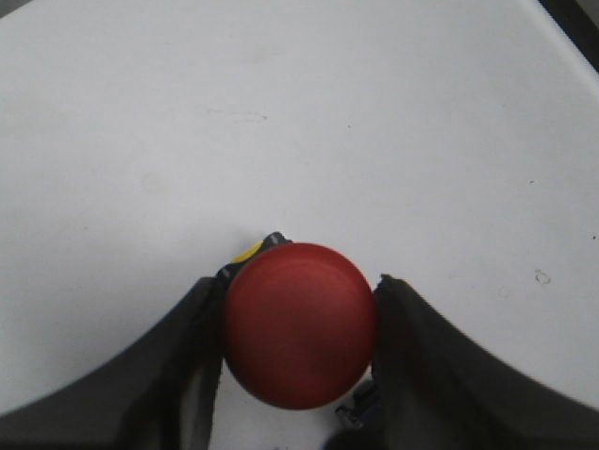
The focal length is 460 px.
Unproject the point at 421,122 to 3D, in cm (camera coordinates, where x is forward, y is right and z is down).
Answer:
(21.9, 5.8, -4.9)

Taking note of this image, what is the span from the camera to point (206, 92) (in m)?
0.19

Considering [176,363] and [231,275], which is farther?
[231,275]

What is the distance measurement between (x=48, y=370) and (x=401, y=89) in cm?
18.5

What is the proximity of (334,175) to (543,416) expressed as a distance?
0.477 feet

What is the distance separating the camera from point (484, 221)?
0.22 meters

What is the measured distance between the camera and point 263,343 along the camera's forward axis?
11.0 cm

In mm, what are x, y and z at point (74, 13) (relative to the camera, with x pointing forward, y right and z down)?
(179, -88, -83)

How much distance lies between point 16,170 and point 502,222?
0.21 metres

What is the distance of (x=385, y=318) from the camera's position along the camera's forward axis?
0.379 feet

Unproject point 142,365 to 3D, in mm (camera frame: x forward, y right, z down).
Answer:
(79, -26, 24)

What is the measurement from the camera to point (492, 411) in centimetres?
6.6

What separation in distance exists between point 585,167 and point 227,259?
0.19 metres

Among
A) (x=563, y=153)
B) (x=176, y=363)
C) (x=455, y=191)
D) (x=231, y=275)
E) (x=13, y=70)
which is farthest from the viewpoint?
(x=563, y=153)

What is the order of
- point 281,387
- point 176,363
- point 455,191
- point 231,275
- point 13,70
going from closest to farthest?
point 176,363
point 281,387
point 231,275
point 13,70
point 455,191

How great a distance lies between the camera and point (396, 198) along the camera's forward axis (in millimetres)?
209

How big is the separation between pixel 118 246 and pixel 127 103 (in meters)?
0.06

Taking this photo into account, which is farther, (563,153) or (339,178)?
(563,153)

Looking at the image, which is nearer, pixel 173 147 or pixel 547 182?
pixel 173 147

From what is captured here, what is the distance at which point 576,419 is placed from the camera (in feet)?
0.21

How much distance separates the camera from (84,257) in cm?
16.9

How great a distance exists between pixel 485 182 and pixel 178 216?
145 millimetres

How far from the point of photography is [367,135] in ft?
0.69
